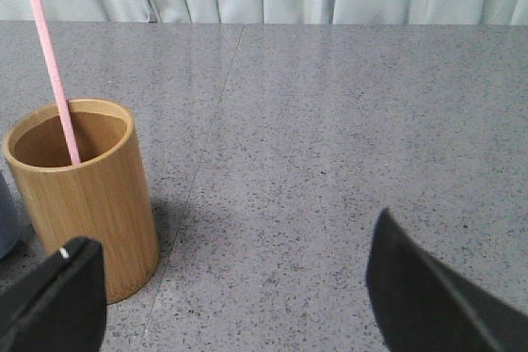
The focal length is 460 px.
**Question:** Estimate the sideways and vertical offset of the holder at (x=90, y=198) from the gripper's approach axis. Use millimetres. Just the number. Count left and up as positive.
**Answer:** 85, -62

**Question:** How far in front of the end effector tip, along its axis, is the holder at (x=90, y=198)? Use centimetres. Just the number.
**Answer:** 15.5

